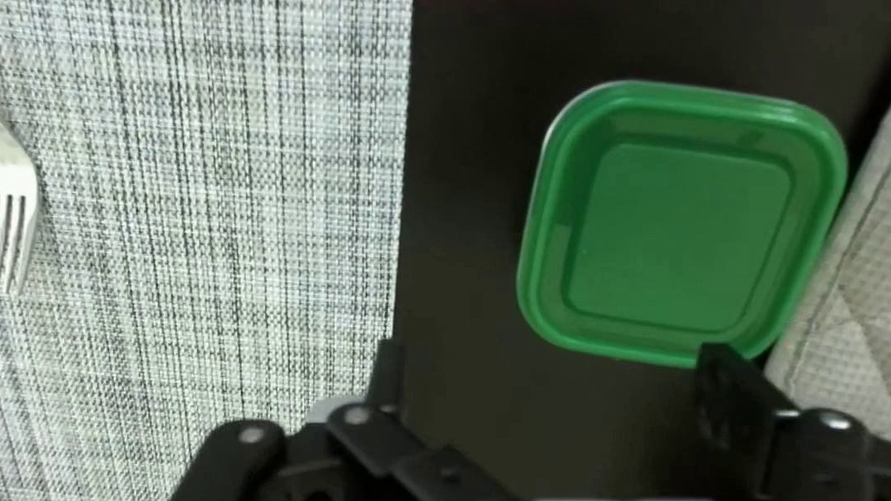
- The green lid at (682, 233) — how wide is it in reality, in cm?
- 9.5 cm
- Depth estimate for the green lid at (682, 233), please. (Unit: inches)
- 7.8 in
